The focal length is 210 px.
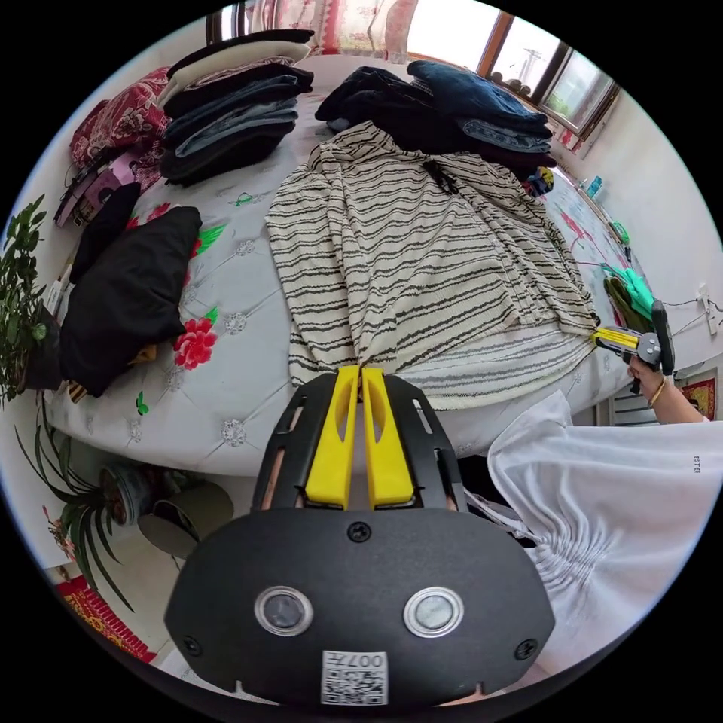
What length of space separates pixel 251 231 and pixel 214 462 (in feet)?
1.261

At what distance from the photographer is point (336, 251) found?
11.44 inches

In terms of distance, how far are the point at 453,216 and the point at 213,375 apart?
480 millimetres

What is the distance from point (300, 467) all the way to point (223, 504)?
4.220ft

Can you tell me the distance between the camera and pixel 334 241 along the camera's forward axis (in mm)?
291

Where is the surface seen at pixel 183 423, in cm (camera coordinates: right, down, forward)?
(-25.9, 8.0, 23.2)

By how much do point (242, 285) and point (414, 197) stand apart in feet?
1.218

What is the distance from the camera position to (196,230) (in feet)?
0.886

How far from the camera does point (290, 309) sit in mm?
275

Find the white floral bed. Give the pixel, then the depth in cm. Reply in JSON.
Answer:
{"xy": [227, 331], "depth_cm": 26.4}

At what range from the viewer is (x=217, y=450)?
0.233 m

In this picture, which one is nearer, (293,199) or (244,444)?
(244,444)

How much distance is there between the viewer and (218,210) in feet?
1.032

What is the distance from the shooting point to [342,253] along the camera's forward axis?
28.3 centimetres

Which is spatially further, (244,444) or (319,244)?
(319,244)

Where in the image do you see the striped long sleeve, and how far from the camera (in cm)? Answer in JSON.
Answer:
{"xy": [422, 255], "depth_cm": 29.3}

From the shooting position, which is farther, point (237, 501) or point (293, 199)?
point (237, 501)

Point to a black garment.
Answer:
(128, 294)

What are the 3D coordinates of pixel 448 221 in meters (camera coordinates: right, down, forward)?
(0.152, -0.262, 0.307)

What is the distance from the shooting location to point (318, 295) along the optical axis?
27.7 cm
